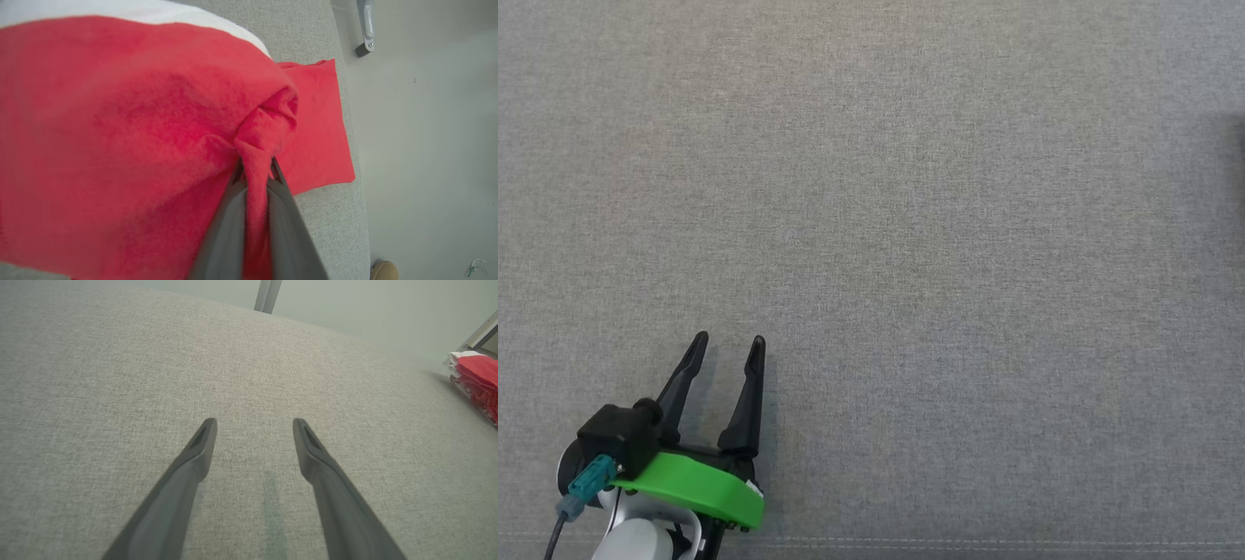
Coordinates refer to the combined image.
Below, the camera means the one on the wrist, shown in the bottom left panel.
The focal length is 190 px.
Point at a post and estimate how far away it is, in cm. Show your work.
Pixel: (266, 295)
Edge pixels: (257, 292), (277, 297)
Apparent size = √((277 - 257)² + (297 - 292)²) = 21 px
Physical size ≈ 6.9 cm
Depth = focal length × physical size / apparent size = 190 × 6.9 / 21 = 62.4 cm
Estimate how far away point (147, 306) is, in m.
0.242
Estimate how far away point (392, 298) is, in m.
0.672
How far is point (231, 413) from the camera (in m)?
0.156
